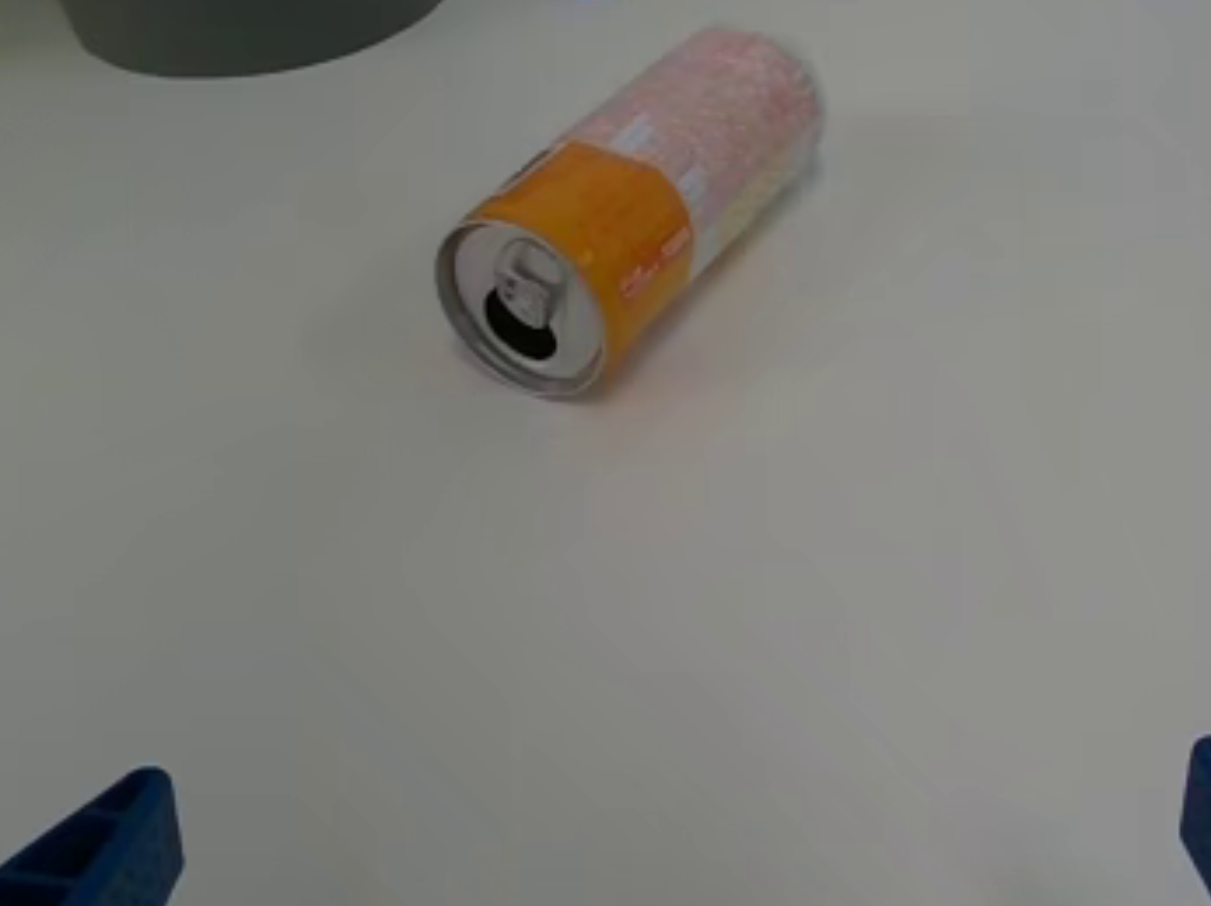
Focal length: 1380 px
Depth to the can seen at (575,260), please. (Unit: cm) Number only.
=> 33.2
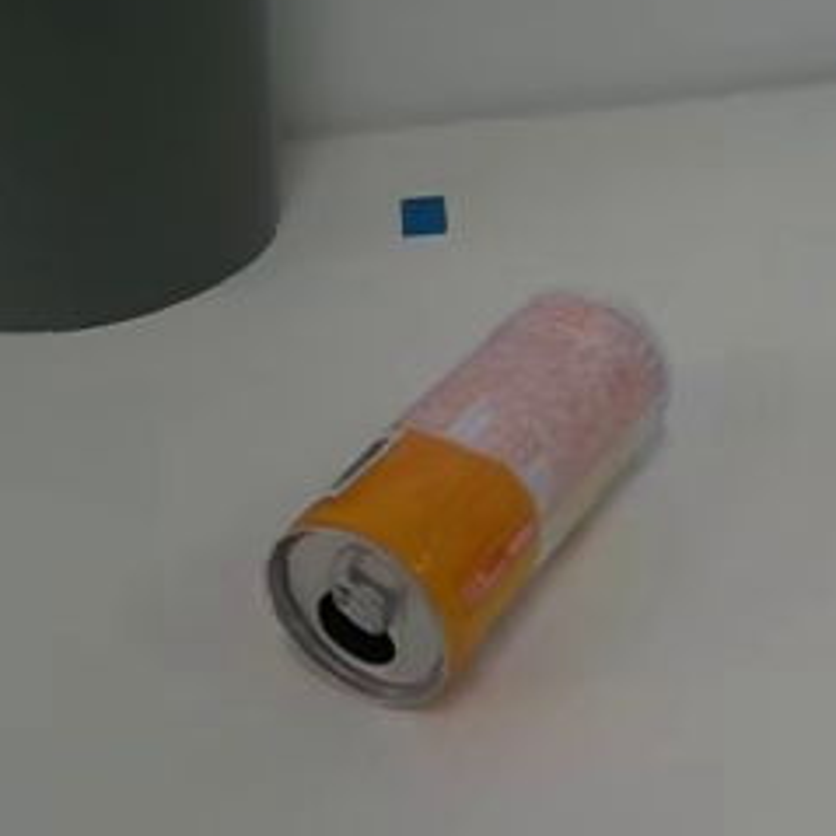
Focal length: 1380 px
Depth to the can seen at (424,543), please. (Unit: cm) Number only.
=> 31.7
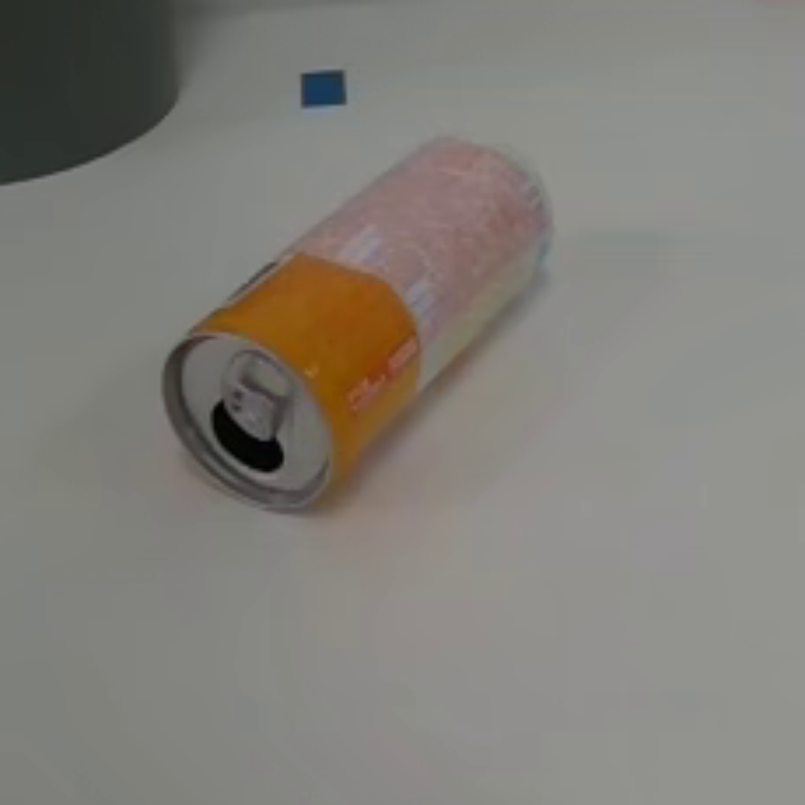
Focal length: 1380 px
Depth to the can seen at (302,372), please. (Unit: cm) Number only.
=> 33.2
